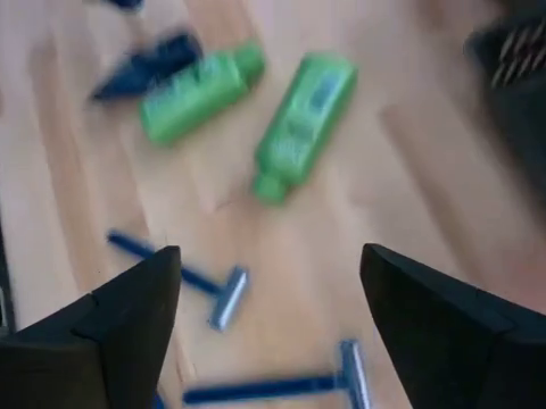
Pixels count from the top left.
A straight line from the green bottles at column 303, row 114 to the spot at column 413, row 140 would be 2.7 inches long.
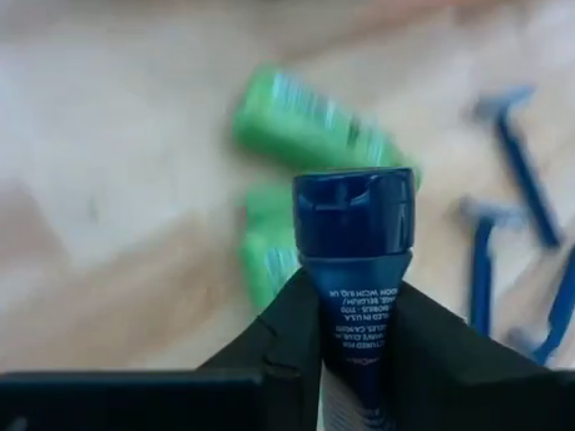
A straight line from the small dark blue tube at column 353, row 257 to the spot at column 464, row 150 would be 8.2 inches long.
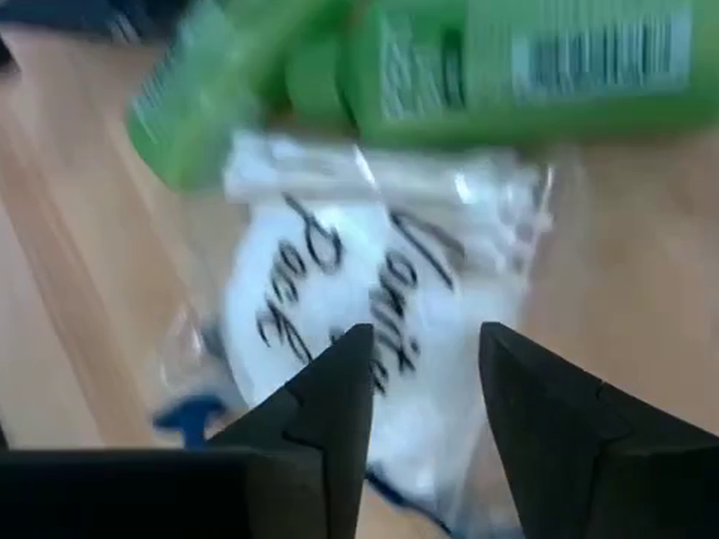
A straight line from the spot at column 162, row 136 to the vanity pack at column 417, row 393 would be 4.1 inches long.
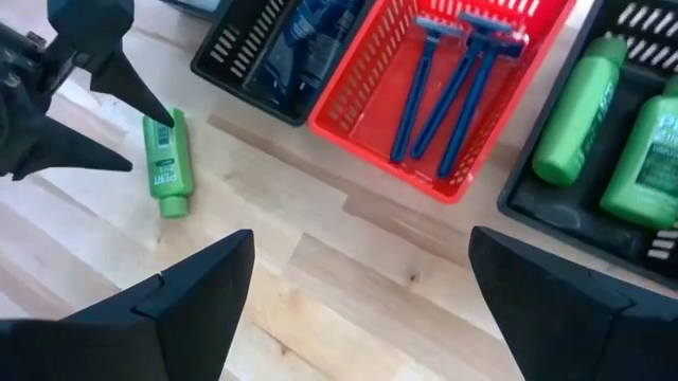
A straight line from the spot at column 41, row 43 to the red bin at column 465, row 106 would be 12.0 inches long.
